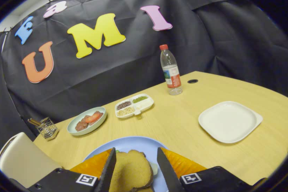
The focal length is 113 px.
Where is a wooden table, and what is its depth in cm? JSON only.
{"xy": [178, 122], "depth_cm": 29.7}
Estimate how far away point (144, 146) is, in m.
0.234
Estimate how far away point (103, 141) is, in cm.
31.0
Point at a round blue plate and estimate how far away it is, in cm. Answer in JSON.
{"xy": [136, 144], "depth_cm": 24.7}
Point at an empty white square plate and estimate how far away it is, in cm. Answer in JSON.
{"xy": [230, 121], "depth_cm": 19.7}
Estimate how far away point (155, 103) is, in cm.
46.9
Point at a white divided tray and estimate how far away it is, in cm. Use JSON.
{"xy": [150, 104], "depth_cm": 44.4}
